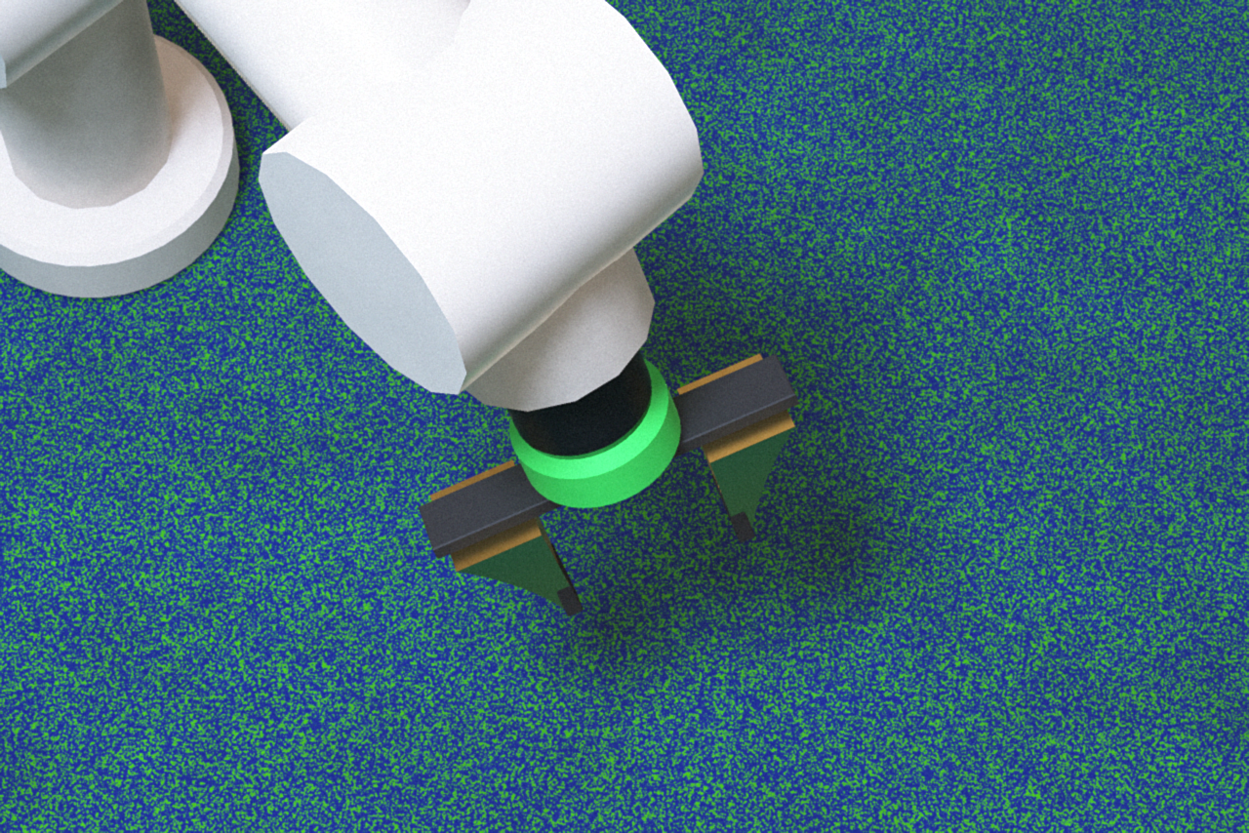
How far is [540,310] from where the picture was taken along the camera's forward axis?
841mm

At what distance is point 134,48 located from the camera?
1114 mm

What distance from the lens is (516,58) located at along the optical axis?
2.716 feet

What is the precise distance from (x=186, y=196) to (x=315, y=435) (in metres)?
0.114

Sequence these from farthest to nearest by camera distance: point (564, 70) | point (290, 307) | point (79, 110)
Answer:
point (290, 307) → point (79, 110) → point (564, 70)

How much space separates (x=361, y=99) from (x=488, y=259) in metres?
0.062

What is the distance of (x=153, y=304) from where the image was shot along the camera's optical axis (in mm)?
1205

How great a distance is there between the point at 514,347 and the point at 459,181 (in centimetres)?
7.5

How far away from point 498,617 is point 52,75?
27.7 cm

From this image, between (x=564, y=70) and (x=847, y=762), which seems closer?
(x=564, y=70)

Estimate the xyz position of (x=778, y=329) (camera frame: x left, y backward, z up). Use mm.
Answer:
(-65, -1208, 37)

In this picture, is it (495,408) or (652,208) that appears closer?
(652,208)

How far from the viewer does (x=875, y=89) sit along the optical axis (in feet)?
4.147

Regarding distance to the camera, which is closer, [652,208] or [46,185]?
[652,208]

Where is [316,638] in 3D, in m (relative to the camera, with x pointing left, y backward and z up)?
(0.123, -1.140, -0.089)

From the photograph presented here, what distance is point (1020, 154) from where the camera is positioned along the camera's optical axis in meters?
1.251

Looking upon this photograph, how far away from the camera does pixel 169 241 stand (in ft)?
3.883

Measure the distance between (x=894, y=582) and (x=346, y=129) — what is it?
41.5 centimetres

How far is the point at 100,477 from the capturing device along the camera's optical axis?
116.9 cm

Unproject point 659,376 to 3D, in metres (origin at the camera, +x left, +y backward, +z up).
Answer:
(-0.012, -0.946, 0.013)

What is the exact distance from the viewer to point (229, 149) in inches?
47.37

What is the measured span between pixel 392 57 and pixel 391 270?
2.51 inches

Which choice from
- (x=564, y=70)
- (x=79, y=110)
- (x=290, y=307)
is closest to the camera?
(x=564, y=70)
